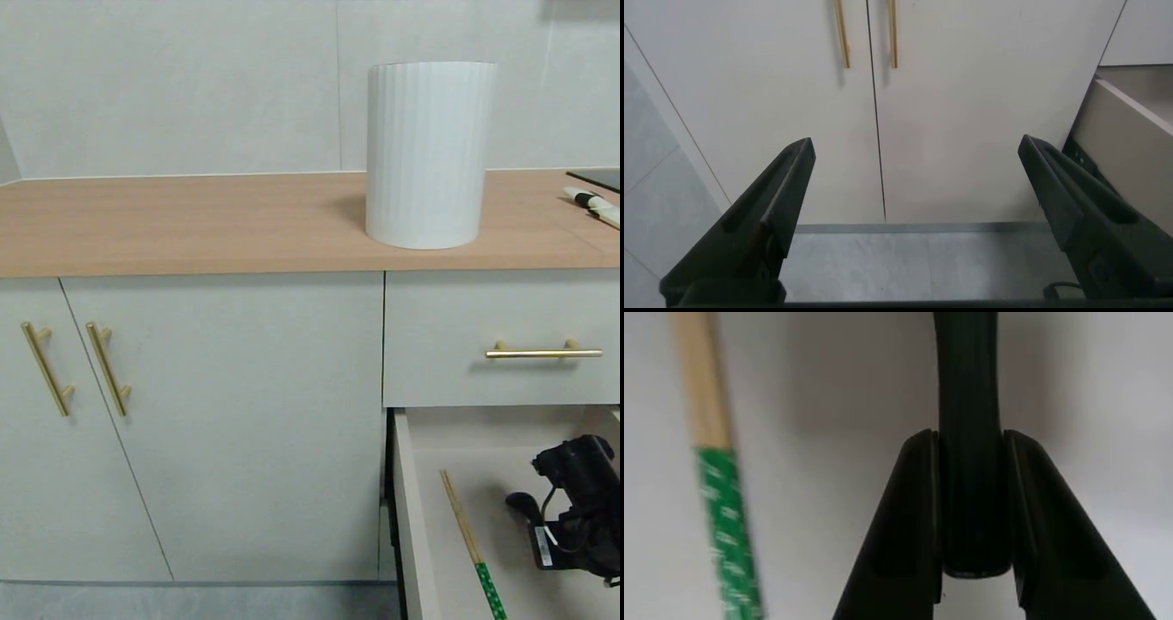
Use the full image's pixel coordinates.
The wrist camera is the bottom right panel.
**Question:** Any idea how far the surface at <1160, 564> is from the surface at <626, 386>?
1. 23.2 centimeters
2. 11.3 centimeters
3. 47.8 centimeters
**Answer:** 1.

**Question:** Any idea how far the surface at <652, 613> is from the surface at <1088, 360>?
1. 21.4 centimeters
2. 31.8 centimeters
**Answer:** 1.

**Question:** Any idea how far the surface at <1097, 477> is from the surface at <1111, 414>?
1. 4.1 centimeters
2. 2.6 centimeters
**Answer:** 2.

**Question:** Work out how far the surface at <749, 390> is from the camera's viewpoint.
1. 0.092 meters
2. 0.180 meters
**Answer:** 2.

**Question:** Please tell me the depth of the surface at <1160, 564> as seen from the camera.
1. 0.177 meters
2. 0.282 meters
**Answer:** 1.

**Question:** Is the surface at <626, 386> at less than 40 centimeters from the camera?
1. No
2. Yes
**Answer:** 2.

